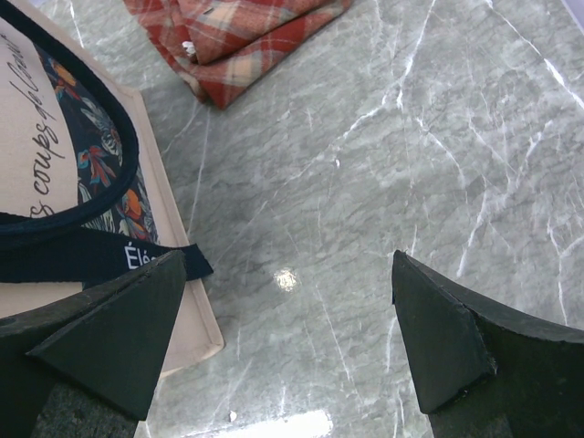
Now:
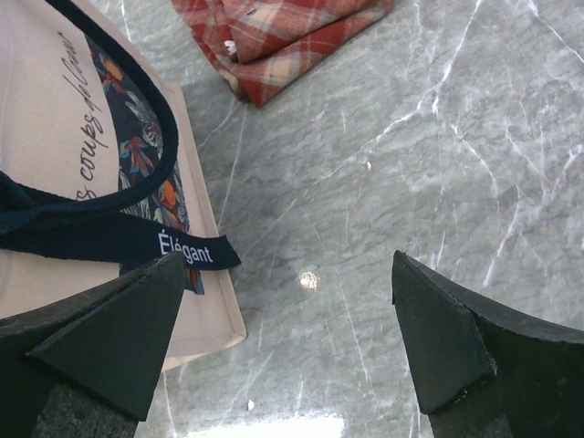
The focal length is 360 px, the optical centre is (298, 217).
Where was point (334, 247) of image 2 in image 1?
[308, 248]
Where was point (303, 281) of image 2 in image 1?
[278, 284]
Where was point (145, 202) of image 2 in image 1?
[108, 214]
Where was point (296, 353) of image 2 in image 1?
[276, 359]
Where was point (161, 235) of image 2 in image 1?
[127, 249]
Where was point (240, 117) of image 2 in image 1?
[204, 120]
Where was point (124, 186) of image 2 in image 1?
[85, 199]
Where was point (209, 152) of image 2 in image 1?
[173, 158]
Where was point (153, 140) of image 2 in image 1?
[114, 149]
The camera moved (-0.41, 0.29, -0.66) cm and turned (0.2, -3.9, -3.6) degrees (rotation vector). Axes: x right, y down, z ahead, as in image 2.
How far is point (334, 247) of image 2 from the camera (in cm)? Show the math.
Same point in image 1: (308, 248)
Lens distortion: small
Corrected for the turn = (308, 248) rotated by (-0.2, 3.9, 3.6) degrees = (331, 251)
Parallax in y = 251 - 247 = 4 px, too small to triangulate
Depth by eye ~ 36.0 cm
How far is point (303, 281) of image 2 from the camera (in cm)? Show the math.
Same point in image 1: (278, 284)
Lens distortion: small
Corrected for the turn = (278, 284) rotated by (-0.2, 3.9, 3.6) degrees = (298, 285)
Parallax in x = 298 - 303 = -5 px, too small to triangulate
Depth by eye ~ 36.0 cm
